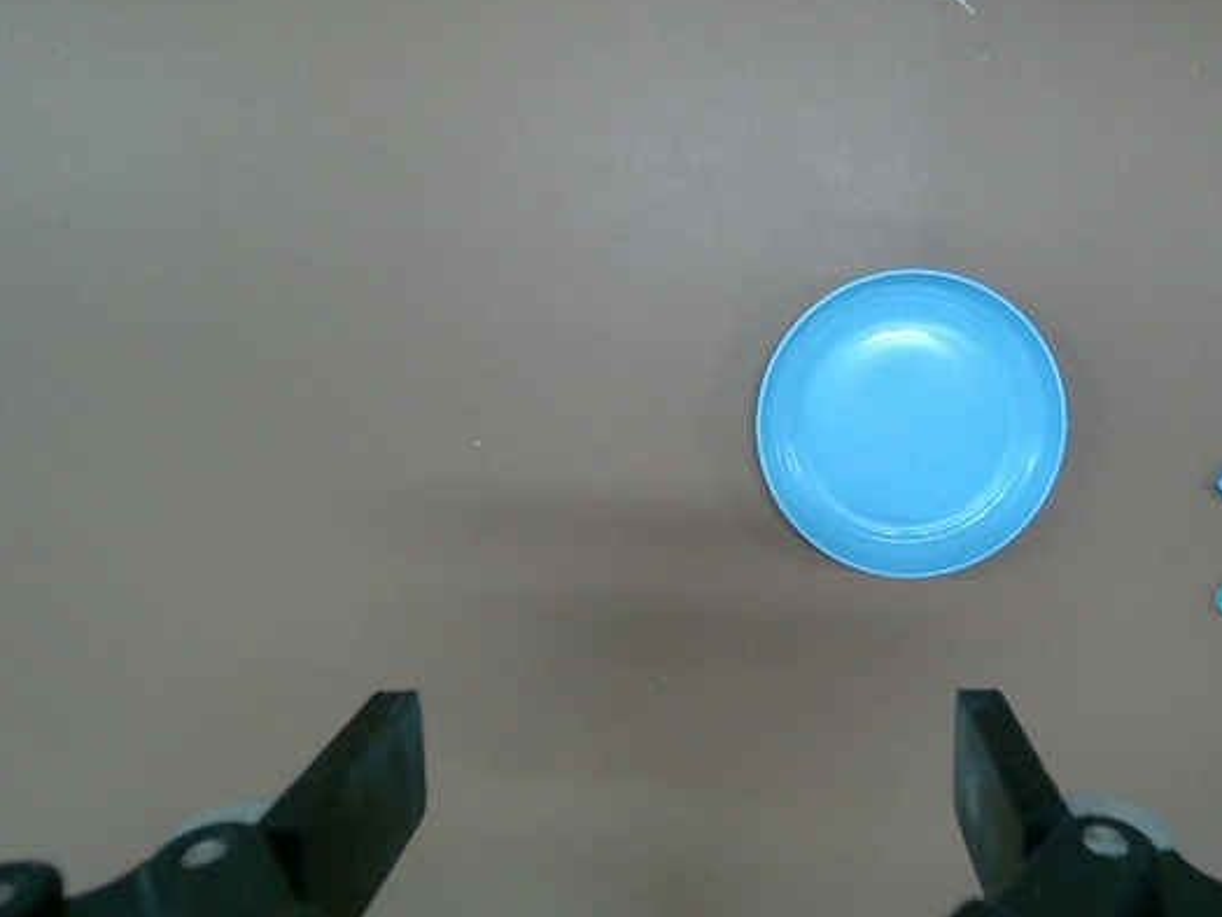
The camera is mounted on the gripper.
How wide is the blue plate at (910, 404), so I know how far to open the claw?
A. 138 cm B. 19 cm C. 72 cm D. 37 cm

B

Range to the blue plate at (910, 404)?
A. 92 cm B. 59 cm C. 38 cm

B

